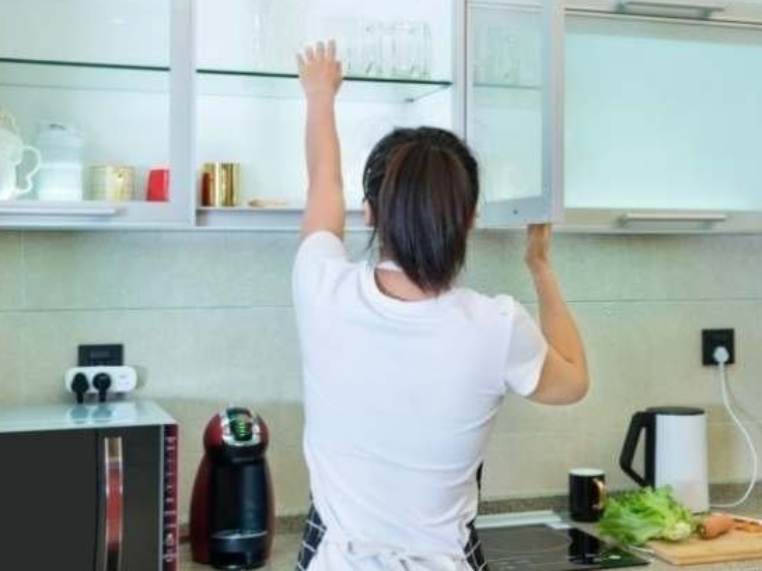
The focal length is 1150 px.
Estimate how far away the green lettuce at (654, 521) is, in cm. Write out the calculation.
Endpoints: (600, 530), (699, 516)
Physical size ≈ 19.5 cm
Size in the image = √((699 − 600)² + (530 − 516)²) = 100 px
Distance = focal length × physical size / size in the image = 1150 × 19.5 / 100 = 224.2 cm
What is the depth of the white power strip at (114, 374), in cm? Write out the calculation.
Endpoints: (63, 382), (139, 379)
Physical size ≈ 14.9 cm
Size in the image = √((139 − 63)² + (382 − 379)²) = 76 px
Distance = focal length × physical size / size in the image = 1150 × 14.9 / 76 = 225.5 cm
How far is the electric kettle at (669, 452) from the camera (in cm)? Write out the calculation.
Endpoints: (692, 407), (692, 512)
Physical size ≈ 23.0 cm
Size in the image = 512 − 407 = 105 px
Distance = focal length × physical size / size in the image = 1150 × 23.0 / 105 = 251.9 cm
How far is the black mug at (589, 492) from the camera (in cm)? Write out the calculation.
Endpoints: (587, 468), (587, 522)
Physical size ≈ 11.7 cm
Size in the image = 522 − 468 = 54 px
Distance = focal length × physical size / size in the image = 1150 × 11.7 / 54 = 249.2 cm
